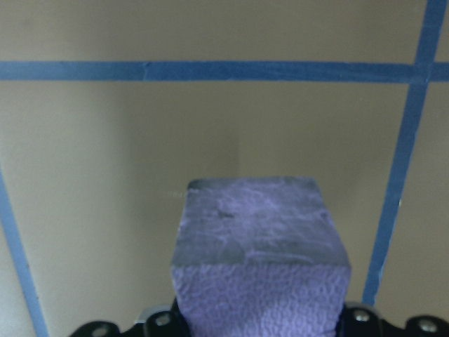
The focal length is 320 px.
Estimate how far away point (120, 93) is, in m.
0.174
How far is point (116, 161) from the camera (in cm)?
19.0
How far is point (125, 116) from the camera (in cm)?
17.9
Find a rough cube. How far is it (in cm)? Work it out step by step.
Pixel: (259, 260)
Edge pixels: (172, 257), (347, 257)
Apparent size = 347 - 172 = 175 px
True size ~ 5.6 cm
Depth = focal length * true size / apparent size = 320 * 5.6 / 175 = 10.2 cm
